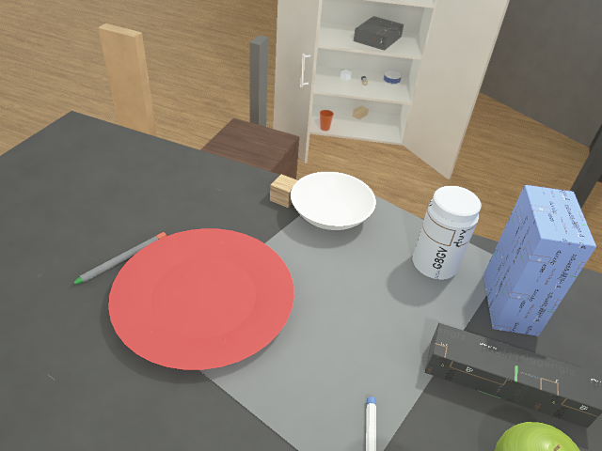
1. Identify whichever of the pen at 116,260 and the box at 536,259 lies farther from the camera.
The pen.
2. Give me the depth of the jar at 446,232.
0.652 m.
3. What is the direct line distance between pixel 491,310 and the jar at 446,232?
0.124 m.
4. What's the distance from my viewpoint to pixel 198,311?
0.642 m.
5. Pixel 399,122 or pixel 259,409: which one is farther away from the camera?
Pixel 399,122.
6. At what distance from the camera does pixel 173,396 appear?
0.561 m.
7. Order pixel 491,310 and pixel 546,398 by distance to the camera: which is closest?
Pixel 546,398.
